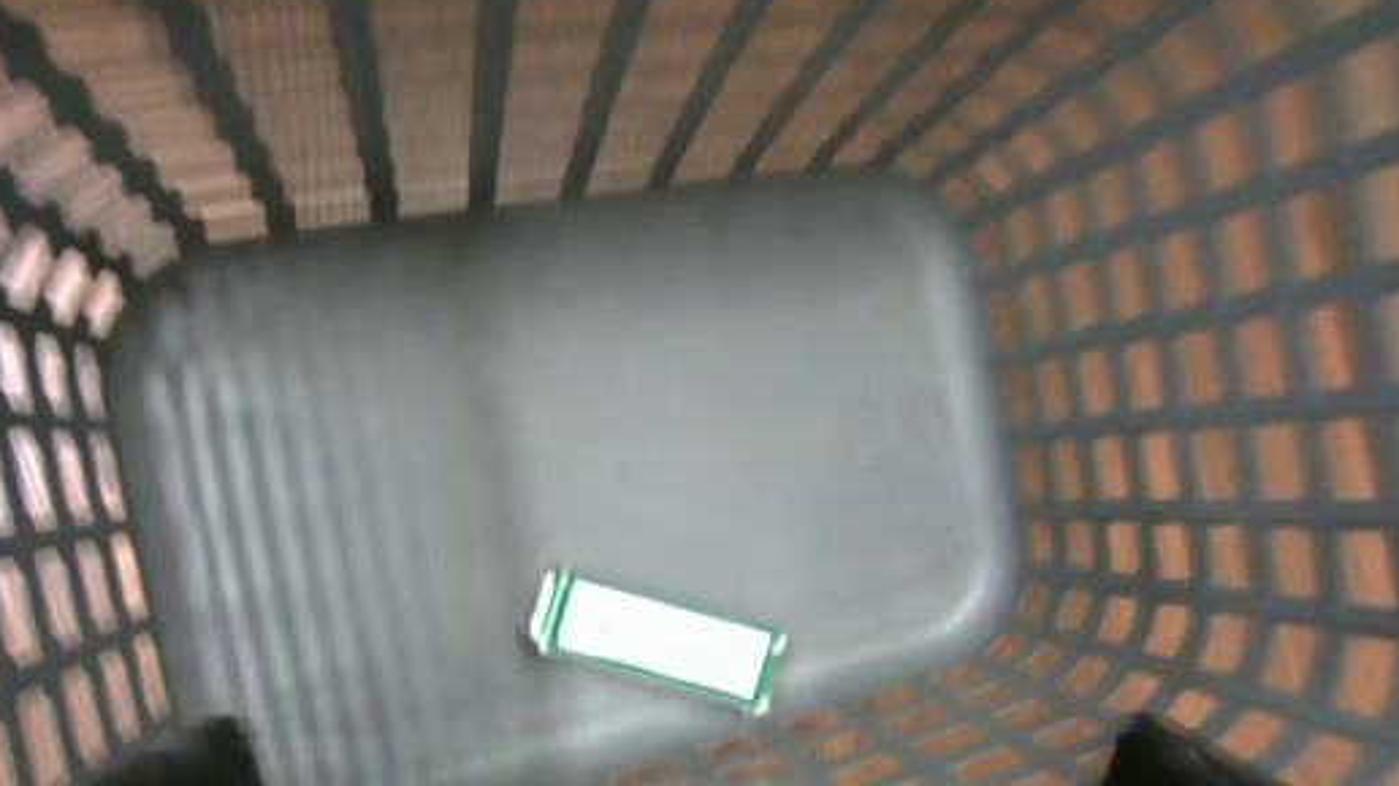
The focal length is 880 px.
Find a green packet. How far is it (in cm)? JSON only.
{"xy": [611, 627], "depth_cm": 36.0}
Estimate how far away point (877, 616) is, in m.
0.396
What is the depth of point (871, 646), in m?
0.393
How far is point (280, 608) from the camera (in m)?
0.332
